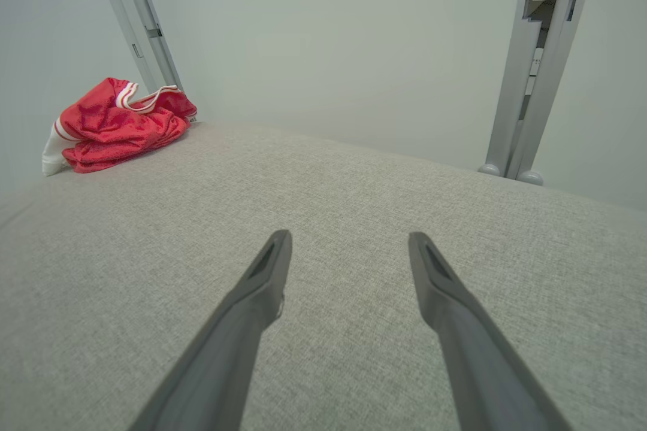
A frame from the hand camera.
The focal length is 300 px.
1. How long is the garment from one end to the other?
Roughly 0.189 m
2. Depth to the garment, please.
Roughly 0.361 m
